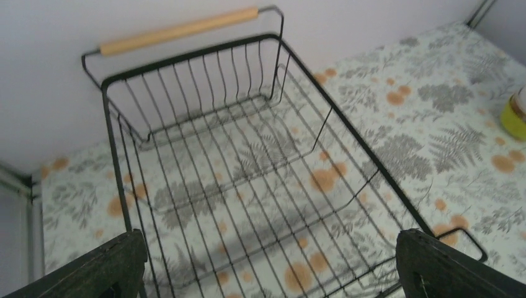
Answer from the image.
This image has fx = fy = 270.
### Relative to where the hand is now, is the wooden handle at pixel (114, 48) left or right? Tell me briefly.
left

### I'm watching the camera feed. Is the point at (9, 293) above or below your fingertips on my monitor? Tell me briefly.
The point at (9, 293) appears below the fingertips in the shot.

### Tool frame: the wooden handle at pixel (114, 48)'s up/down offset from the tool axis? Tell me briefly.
About 1.6 inches up.

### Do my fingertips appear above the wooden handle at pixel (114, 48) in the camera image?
No.

